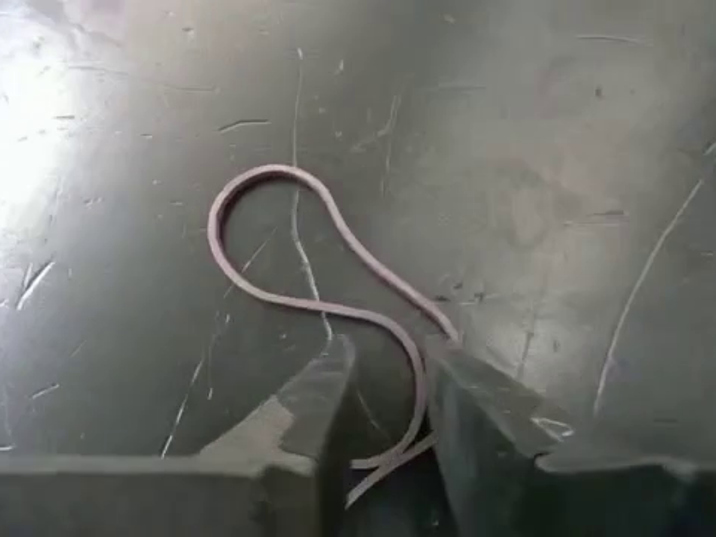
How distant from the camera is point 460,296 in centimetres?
11.6

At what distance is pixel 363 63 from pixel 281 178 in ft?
0.13

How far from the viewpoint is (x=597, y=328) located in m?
0.11

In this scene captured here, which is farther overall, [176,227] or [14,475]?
[176,227]

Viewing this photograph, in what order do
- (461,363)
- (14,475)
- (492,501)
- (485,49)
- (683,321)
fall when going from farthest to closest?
(485,49), (683,321), (461,363), (492,501), (14,475)

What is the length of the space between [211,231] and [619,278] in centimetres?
10.1

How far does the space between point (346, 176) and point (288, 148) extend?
0.02m

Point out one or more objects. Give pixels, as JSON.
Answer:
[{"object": "thin rubber band", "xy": [299, 255]}]

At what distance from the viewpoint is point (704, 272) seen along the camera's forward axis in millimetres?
113

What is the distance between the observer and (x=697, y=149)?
122mm

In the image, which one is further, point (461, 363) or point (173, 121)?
point (173, 121)

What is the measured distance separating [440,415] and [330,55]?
102 millimetres

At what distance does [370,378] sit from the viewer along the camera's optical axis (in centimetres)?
11.2

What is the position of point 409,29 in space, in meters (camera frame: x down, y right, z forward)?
(-0.068, 0.014, 0.137)

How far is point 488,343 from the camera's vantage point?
112mm

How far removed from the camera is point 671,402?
0.349 feet

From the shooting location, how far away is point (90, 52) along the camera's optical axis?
0.469 ft

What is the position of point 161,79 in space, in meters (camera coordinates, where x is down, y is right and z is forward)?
(-0.055, -0.057, 0.138)
